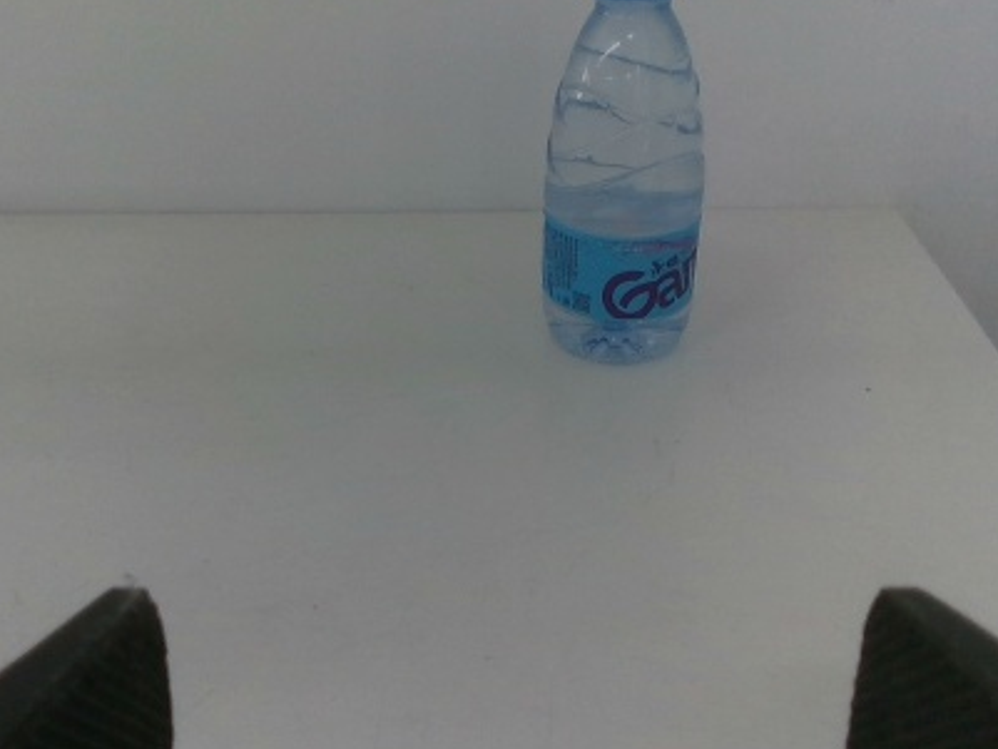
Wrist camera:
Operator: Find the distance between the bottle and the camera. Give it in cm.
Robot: 43.2 cm
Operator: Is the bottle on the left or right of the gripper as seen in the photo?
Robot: right
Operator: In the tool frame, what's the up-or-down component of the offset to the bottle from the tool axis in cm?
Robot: up 1.8 cm
